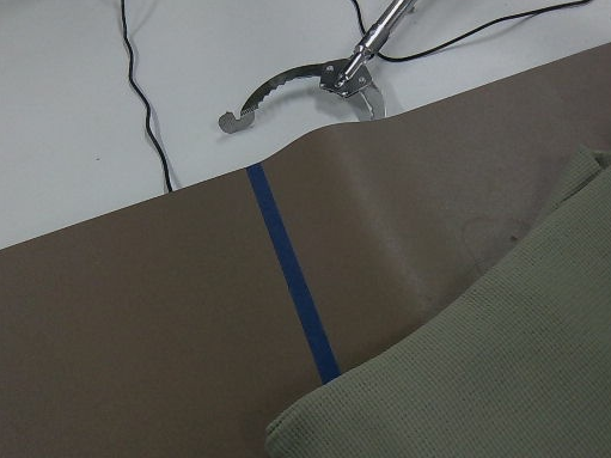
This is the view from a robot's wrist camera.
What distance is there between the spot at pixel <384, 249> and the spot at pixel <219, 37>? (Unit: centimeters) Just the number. 40.7
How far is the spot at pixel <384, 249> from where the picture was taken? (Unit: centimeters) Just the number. 31.1
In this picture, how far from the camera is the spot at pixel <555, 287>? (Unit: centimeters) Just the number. 28.1
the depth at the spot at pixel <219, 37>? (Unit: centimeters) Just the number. 62.4
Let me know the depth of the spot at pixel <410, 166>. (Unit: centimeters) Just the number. 34.3
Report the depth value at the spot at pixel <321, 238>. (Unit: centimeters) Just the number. 32.1
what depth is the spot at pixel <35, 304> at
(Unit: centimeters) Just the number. 32.6
